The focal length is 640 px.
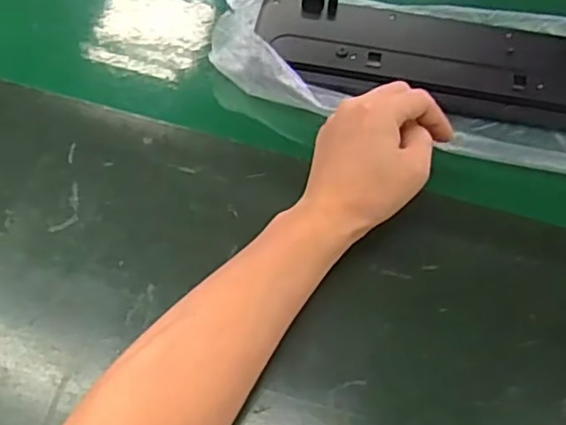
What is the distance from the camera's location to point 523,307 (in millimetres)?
503

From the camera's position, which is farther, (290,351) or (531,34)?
(531,34)

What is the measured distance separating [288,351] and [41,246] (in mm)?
212

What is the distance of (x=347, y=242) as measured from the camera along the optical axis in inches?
19.01

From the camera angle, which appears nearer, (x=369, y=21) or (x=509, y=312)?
(x=509, y=312)

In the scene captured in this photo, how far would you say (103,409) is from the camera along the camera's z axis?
0.364 meters

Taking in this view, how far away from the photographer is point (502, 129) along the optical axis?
0.597 m

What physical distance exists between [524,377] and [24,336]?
0.367 metres

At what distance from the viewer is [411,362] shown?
475mm

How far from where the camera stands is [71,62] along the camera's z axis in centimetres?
61.3

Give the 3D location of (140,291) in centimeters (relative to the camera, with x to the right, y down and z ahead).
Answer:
(-10.9, 6.1, 48.2)

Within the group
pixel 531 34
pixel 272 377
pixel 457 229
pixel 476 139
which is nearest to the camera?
pixel 272 377

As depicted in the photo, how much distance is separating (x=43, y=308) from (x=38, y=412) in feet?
0.258

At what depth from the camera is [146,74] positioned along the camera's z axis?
0.618 m

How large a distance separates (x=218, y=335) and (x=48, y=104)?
0.956 feet

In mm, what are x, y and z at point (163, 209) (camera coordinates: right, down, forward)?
(-99, -2, 526)

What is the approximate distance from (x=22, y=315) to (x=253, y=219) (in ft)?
0.637

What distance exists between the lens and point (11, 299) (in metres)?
0.475

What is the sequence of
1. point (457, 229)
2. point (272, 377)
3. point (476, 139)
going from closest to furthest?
1. point (272, 377)
2. point (457, 229)
3. point (476, 139)

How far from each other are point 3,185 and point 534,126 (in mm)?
465

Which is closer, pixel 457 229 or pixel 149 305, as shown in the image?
pixel 149 305

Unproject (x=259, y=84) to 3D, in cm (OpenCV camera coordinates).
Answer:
(-2.2, -11.4, 58.9)

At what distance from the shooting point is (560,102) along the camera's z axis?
23.53 inches
